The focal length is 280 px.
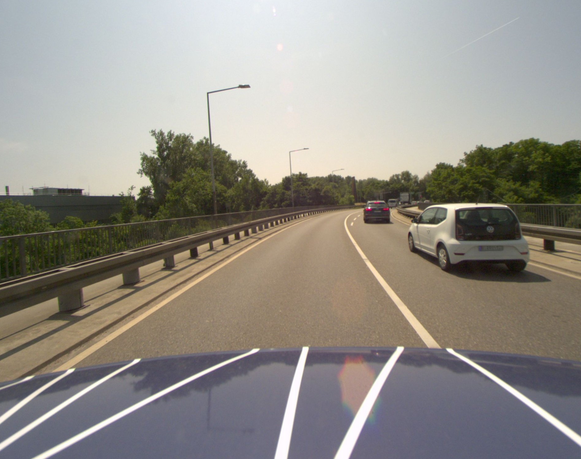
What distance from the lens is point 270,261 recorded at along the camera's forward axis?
8.41m

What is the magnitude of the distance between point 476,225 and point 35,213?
6518 centimetres

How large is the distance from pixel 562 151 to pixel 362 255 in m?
93.4

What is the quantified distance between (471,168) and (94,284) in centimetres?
7991

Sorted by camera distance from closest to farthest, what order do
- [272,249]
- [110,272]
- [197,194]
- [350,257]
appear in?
[110,272], [350,257], [272,249], [197,194]

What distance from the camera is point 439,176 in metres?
71.7

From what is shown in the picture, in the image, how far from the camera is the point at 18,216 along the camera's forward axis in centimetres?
4980

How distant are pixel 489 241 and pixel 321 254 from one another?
17.3 feet

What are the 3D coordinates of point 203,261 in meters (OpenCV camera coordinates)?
(-2.52, 0.90, 8.42)

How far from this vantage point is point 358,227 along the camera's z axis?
18447 millimetres

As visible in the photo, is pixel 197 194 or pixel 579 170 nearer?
pixel 197 194

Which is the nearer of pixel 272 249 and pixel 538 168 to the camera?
pixel 272 249

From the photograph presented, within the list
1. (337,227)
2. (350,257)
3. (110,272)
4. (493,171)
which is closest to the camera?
(110,272)

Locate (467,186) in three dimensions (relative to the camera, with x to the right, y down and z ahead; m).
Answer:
(41.18, -10.06, 62.52)

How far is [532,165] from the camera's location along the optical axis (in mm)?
66697

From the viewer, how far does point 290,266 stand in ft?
25.3

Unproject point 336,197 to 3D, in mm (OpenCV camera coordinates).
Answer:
(12446, -8749, 75030)

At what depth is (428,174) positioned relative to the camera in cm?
7513

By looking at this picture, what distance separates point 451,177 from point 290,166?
5007cm

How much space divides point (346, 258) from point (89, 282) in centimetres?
617

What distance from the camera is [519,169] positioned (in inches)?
2776

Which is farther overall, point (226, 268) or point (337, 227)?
point (337, 227)

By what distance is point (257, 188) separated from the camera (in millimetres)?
70359
